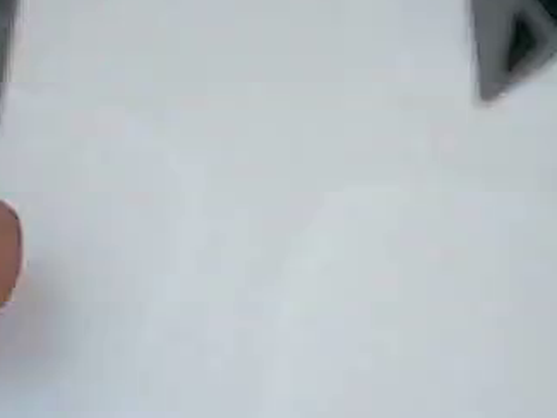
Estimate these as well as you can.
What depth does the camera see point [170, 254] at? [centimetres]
23.3 centimetres
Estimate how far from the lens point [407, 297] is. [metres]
0.246 metres
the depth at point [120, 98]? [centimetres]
21.8 centimetres
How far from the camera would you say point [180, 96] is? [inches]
8.6 inches
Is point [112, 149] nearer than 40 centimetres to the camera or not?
Yes
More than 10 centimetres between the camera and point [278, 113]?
Yes
